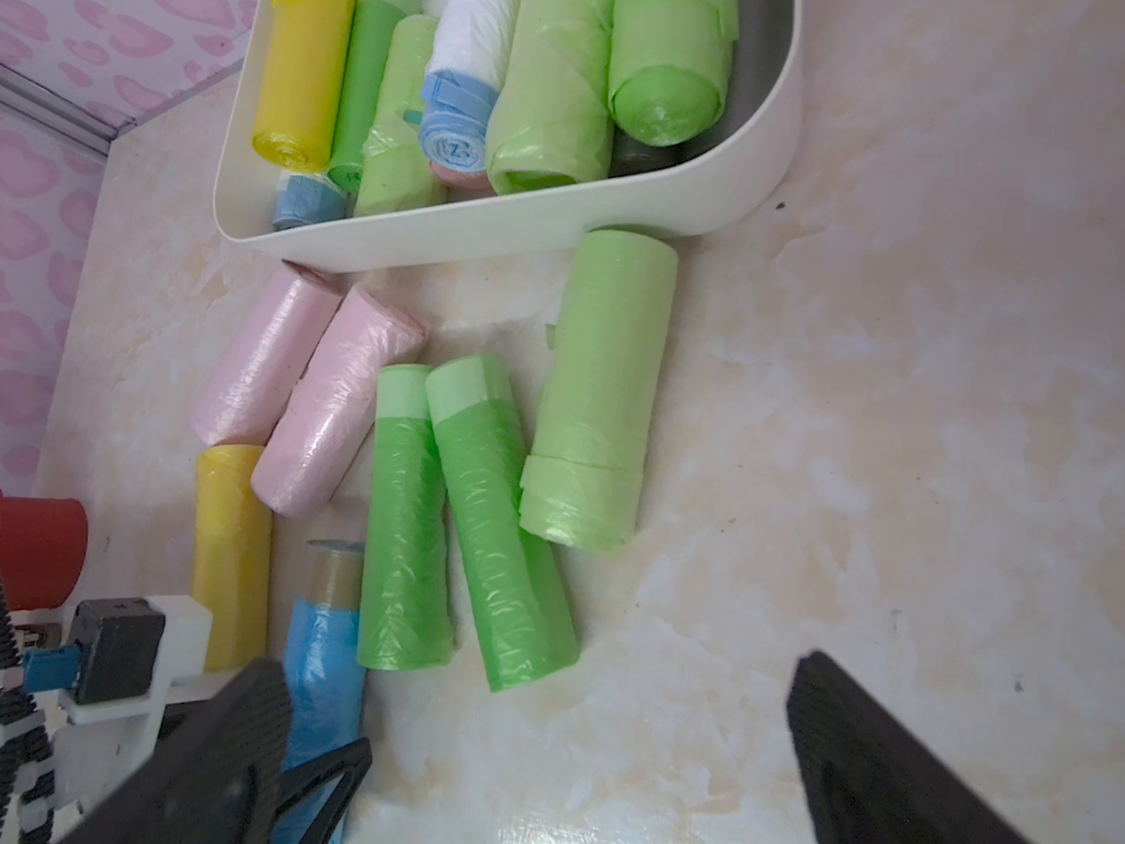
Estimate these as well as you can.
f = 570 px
Based on the photo, the length of the pale green roll @ [582, 473] is estimated at 5.2 inches.
To grasp the pale green roll @ [582, 473], the gripper must open about 2.0 inches.
From the lens, the pink roll @ [237, 413] is about 15.0 inches away.
